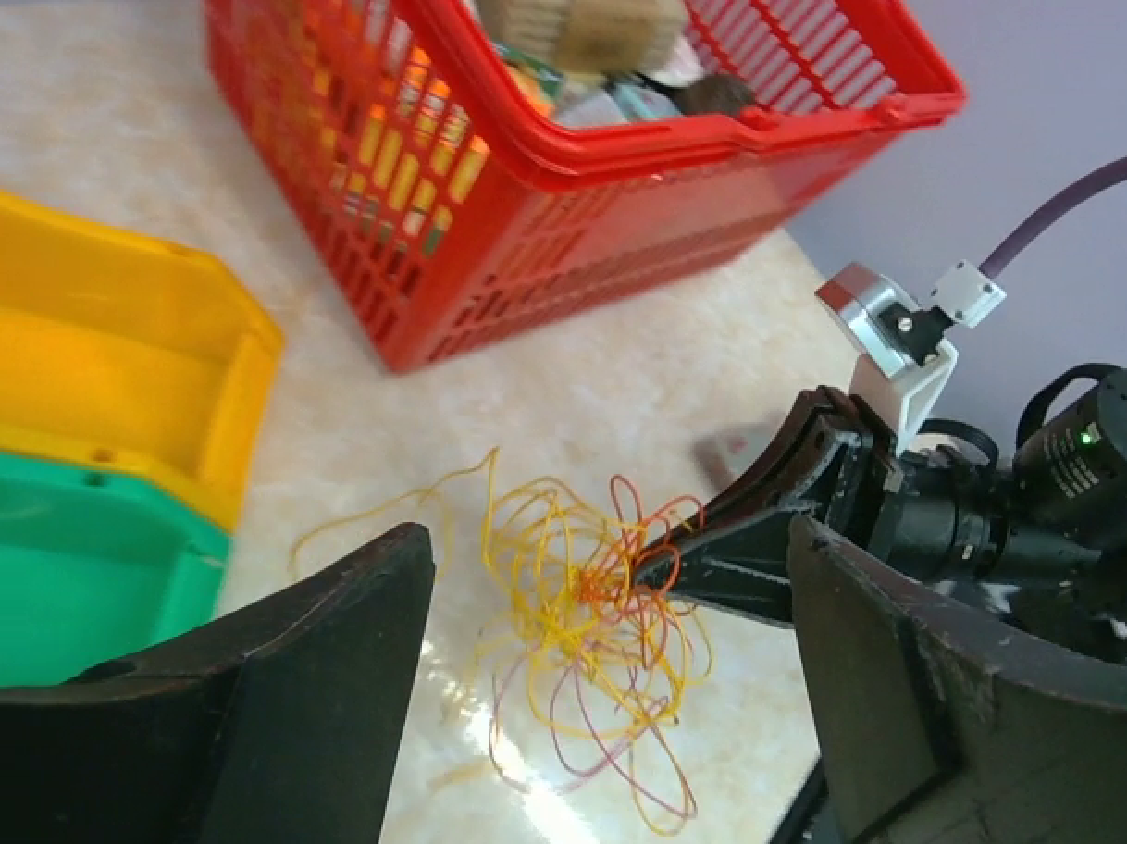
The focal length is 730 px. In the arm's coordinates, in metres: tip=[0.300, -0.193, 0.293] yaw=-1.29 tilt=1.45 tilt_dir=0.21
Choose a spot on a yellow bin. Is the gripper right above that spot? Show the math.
Yellow bin: at (137, 352)
Spot straight below the gripper: (330, 741)
Gap right in the picture: about -0.139 m
Gap up in the picture: about 0.181 m
Picture right, in the arm's axes = (cos(yaw), sin(yaw)) = (cos(-1.29), sin(-1.29)) = (0.277, -0.961)
Picture up, in the arm's axes = (-sin(yaw), cos(yaw)) = (0.961, 0.277)
Move = gap right * picture right + gap up * picture up = -0.139 * (0.277, -0.961) + 0.181 * (0.961, 0.277) = (0.135, 0.184) m
Goal = tip + move = (0.300, -0.193) + (0.135, 0.184) = (0.435, -0.009) m
Length of the move = sqrt(0.135^2 + 0.184^2) = 0.228 m
Lined up (within 0.02 m)? 0.228 >= 0.02, so no
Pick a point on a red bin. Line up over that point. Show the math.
Red bin: at (470, 221)
Spot straight below the gripper: (330, 741)
Gap right in the picture: about -0.013 m (measured parallel to the ground, though from here the point appears right of the landing spot)
Gap up in the picture: about 0.191 m
Picture right, in the arm's axes = (cos(yaw), sin(yaw)) = (cos(-1.29), sin(-1.29)) = (0.277, -0.961)
Picture up, in the arm's axes = (-sin(yaw), cos(yaw)) = (0.961, 0.277)
Move = gap right * picture right + gap up * picture up = -0.013 * (0.277, -0.961) + 0.191 * (0.961, 0.277) = (0.180, 0.065) m
Goal = tip + move = (0.300, -0.193) + (0.180, 0.065) = (0.480, -0.128) m
Length of the move = sqrt(0.180^2 + 0.065^2) = 0.191 m
Lined up before moving (within 0.02 m)? 0.191 >= 0.02, so no
